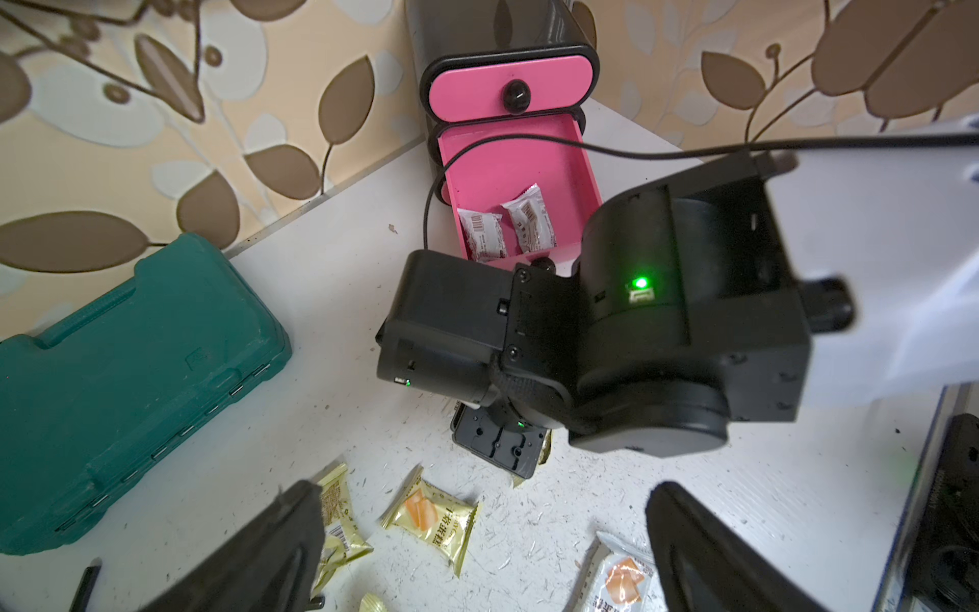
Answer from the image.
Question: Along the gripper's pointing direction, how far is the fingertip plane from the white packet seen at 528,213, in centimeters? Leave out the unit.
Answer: 36.9

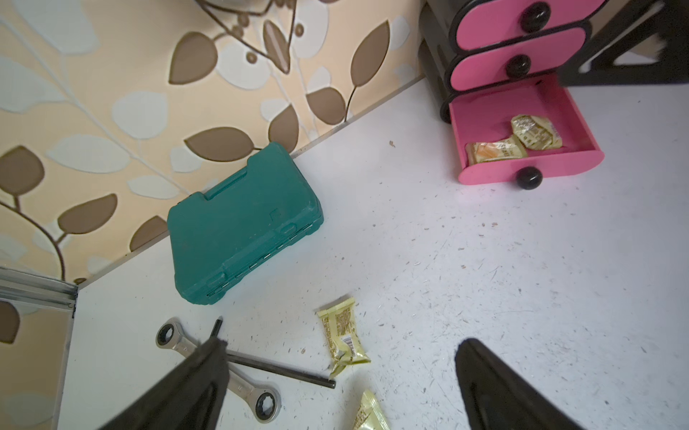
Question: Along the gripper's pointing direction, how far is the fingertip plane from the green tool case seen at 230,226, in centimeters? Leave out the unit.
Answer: 27.2

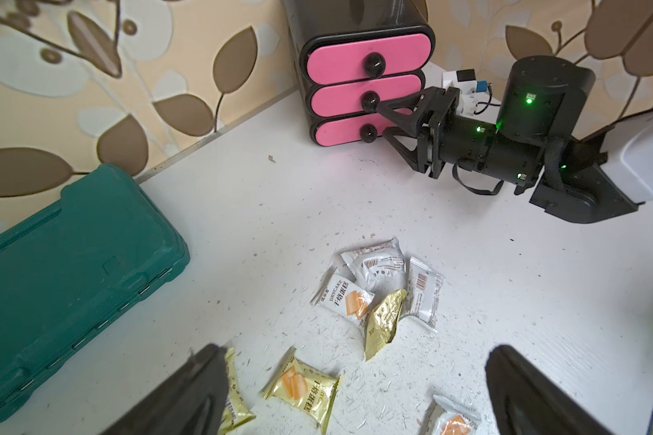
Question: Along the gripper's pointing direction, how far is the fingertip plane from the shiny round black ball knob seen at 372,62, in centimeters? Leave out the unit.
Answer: 36.1

